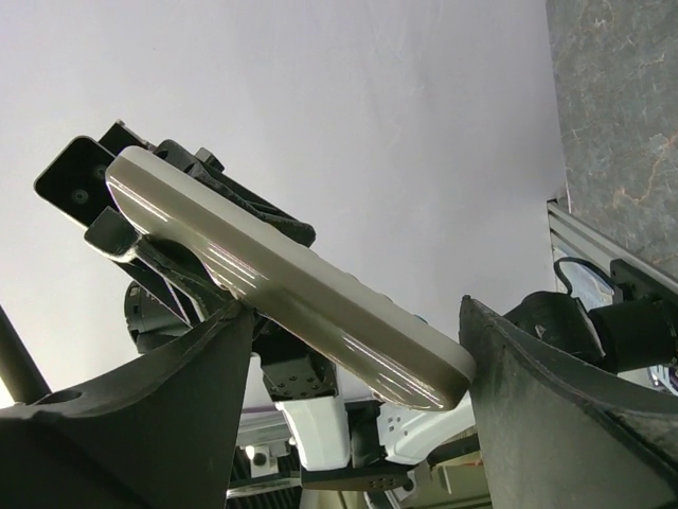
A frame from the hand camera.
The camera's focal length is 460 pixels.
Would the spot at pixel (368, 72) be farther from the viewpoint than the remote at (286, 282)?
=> yes
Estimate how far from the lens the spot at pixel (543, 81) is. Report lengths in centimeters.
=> about 62.7 centimeters
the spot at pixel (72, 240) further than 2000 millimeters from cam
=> no
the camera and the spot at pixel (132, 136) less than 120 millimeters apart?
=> no
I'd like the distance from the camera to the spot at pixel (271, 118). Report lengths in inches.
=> about 26.3 inches
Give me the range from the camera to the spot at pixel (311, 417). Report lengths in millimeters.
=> about 414 millimeters
